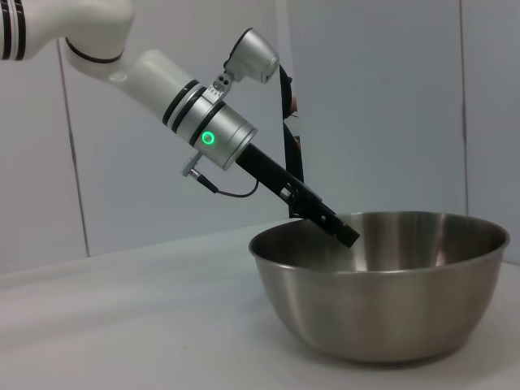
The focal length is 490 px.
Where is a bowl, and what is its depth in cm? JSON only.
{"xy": [391, 309], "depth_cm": 35.0}
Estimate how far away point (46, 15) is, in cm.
44.6
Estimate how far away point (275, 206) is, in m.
0.991
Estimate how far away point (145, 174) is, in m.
0.854
